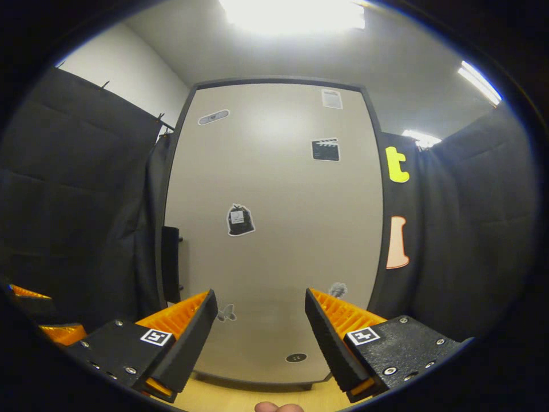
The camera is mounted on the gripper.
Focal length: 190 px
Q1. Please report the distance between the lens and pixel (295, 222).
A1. 26.8 centimeters.

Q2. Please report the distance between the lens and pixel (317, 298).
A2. 12.6 centimeters.

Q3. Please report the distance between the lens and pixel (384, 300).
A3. 74.8 centimeters.

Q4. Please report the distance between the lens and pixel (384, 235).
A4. 24.8 centimeters.

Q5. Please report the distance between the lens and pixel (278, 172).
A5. 28.1 centimeters.

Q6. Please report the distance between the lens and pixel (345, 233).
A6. 25.8 centimeters.

